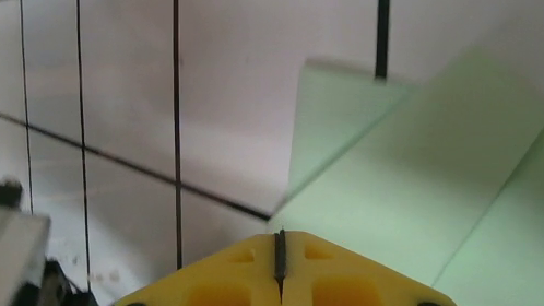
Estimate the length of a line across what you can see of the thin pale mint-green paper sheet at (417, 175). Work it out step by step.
Actual span ≈ 3.6 cm
Endpoints: (372, 130), (470, 228)
Span in the image = √((470 - 372)² + (228 - 130)²) = 139 px
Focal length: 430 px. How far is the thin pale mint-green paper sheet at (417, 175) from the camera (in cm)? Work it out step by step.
Distance = focal length · actual span / span in the image = 430 · 3.6 / 139 = 11.1 cm
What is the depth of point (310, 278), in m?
0.07
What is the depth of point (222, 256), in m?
0.08
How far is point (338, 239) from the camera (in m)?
0.14
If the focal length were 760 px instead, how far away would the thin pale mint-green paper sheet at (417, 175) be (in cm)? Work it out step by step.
Distance = focal length · actual span / span in the image = 760 · 3.6 / 139 = 19.7 cm
